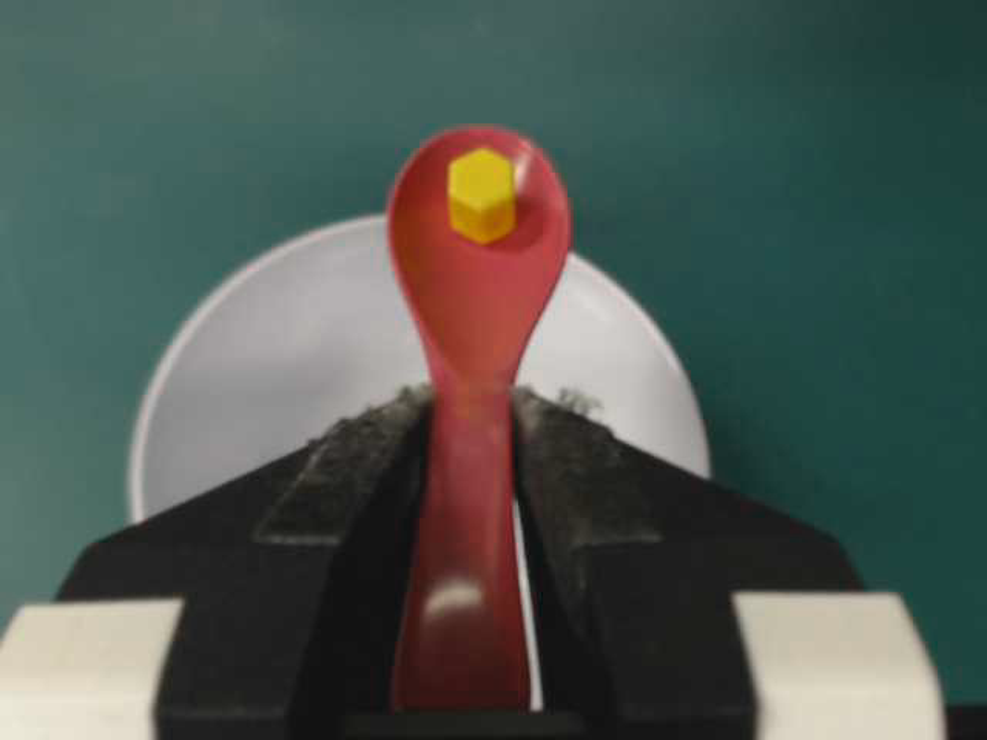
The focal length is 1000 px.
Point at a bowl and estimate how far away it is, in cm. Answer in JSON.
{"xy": [279, 372], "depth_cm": 30.9}
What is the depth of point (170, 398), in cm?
27.5
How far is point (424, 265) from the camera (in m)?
0.17
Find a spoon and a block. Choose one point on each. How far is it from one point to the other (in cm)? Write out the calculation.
Spoon: pixel (480, 295), depth ≈ 16.8 cm
Block: pixel (481, 195), depth ≈ 17.0 cm
Gap across the image ≈ 1.7 cm
Depth gap = 17.0 - 16.8 = 0.2 cm
Distance = √(gap across the image² + depth gap²) = √(1.7² + 0.2²) = 1.7 cm
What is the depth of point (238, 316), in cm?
29.2
